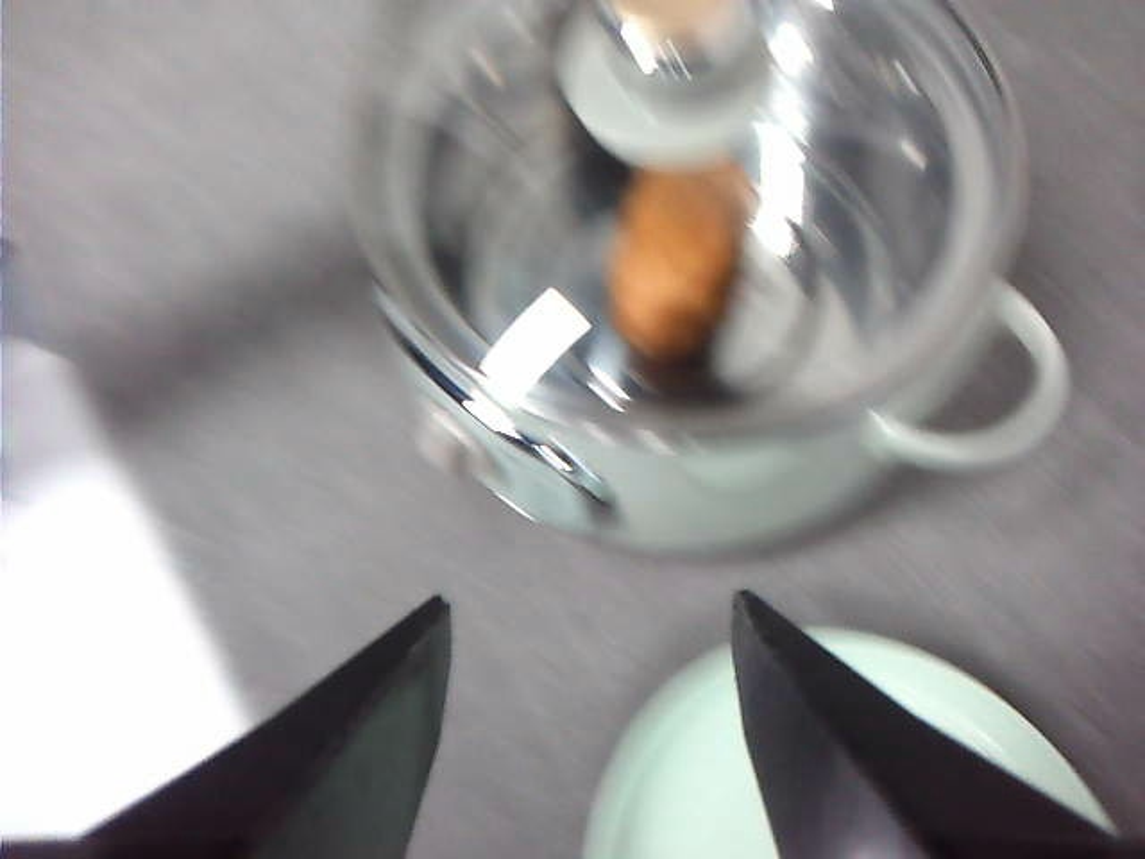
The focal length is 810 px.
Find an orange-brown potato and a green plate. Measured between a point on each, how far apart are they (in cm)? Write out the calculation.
Orange-brown potato: at (673, 260), depth ≈ 32.4 cm
Green plate: at (677, 795), depth ≈ 33.2 cm
Gap in the image plane ≈ 21.7 cm
Depth gap = 33.2 - 32.4 = 0.8 cm
Total distance = sqrt(gap in the image plane^2 + depth gap^2) = sqrt(21.7^2 + 0.8^2) = 21.7 cm
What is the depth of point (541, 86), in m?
0.382
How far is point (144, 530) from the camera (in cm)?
40.6
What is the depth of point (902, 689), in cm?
33.3
